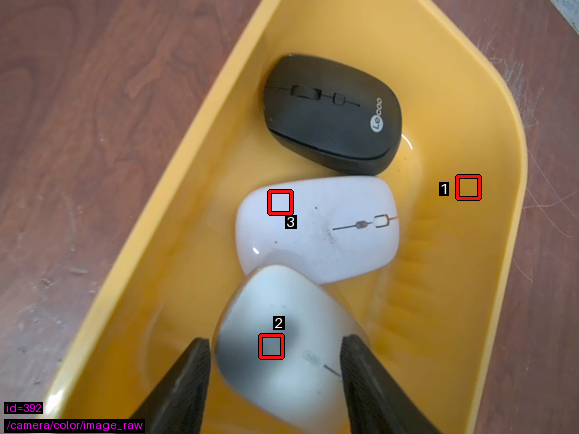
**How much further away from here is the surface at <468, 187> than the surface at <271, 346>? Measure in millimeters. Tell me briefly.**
Looks like 57 mm.

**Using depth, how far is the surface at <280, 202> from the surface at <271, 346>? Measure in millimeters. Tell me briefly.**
approx 67 mm

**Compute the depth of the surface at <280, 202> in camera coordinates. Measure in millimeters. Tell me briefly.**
Maybe 134 mm.

